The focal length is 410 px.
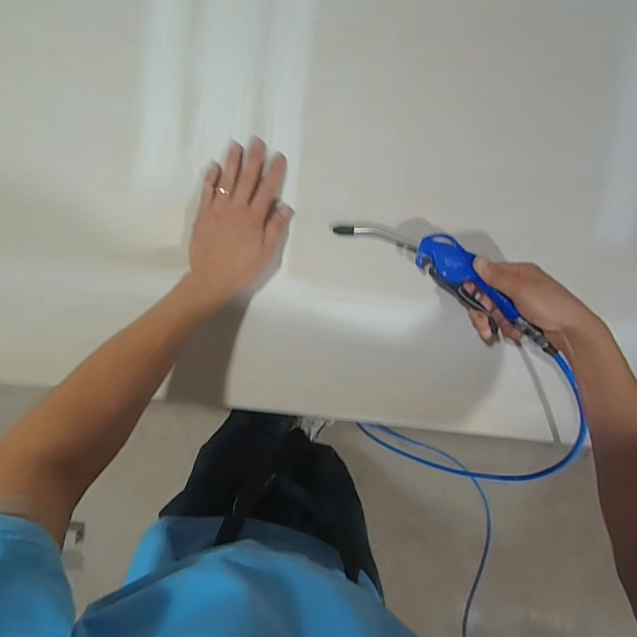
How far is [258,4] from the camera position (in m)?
0.505

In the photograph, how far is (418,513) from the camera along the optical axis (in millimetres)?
1446

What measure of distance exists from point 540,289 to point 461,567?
4.493 ft

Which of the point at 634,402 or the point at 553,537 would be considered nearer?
the point at 634,402

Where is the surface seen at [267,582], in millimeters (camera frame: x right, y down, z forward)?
(-39, 201, 313)

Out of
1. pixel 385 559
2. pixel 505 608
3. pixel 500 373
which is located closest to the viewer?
pixel 500 373

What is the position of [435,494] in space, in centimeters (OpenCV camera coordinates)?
(41.0, 61.8, 144.6)

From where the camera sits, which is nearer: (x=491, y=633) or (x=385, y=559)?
(x=385, y=559)

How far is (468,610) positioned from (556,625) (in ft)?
1.049

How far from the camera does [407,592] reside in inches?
55.47

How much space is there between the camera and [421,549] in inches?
56.52

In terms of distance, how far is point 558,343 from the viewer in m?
0.444

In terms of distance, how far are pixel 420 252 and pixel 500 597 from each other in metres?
1.670

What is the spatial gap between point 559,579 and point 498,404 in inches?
53.35

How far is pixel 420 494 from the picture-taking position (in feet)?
4.746

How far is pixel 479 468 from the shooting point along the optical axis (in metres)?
1.418

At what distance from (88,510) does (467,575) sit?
1.326m

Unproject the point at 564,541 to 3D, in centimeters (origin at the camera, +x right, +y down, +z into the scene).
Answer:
(86.8, 78.8, 145.2)

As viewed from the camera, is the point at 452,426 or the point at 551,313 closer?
the point at 551,313

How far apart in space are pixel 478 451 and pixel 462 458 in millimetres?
68

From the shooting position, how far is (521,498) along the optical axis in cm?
155.4

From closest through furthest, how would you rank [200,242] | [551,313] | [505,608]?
[551,313] → [200,242] → [505,608]

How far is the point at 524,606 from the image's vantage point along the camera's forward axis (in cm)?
152.2
